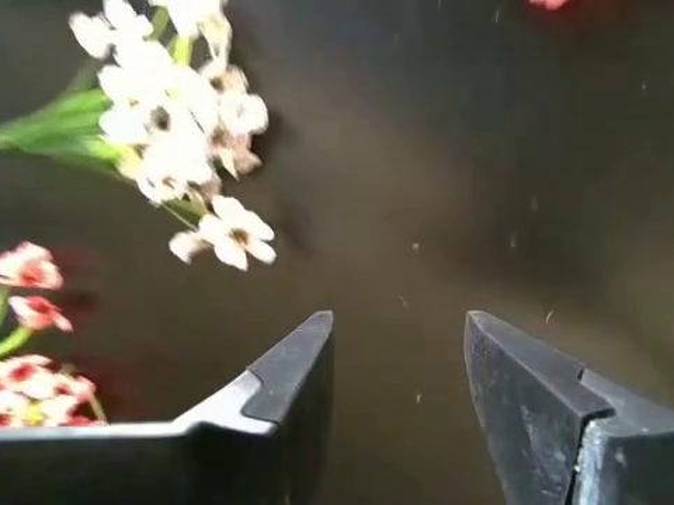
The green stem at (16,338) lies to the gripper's left.
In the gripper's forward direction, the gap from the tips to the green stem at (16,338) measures 188 mm.
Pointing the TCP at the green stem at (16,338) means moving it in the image down.
